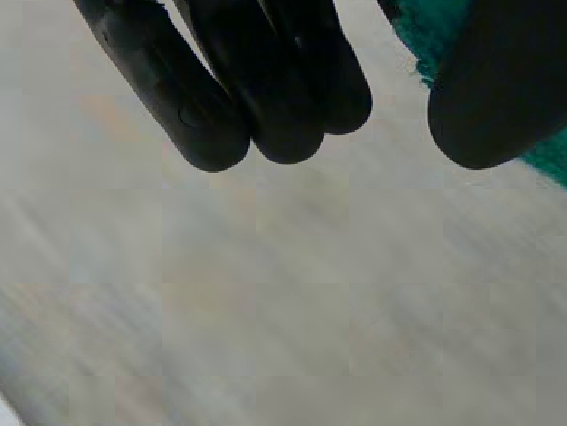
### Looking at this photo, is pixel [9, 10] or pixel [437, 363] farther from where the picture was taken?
Pixel [9, 10].

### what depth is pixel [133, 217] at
About 57.3cm.

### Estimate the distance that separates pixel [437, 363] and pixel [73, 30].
About 48.2cm.

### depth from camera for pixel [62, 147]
About 58.9cm.

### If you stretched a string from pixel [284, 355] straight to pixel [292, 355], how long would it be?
About 0.8cm.

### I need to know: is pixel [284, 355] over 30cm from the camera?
Yes.

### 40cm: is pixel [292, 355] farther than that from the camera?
Yes.

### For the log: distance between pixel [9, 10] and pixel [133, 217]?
About 25.5cm.

